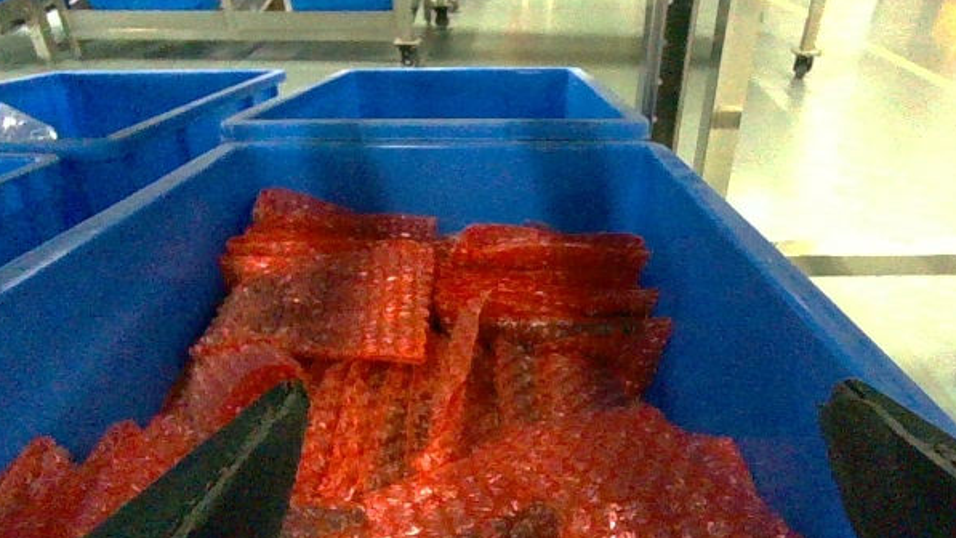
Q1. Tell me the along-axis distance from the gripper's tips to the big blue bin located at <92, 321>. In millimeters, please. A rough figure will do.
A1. 171 mm

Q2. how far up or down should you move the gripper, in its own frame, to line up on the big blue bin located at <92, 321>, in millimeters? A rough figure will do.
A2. down 113 mm

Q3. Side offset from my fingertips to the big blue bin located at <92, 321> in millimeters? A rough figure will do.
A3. left 209 mm

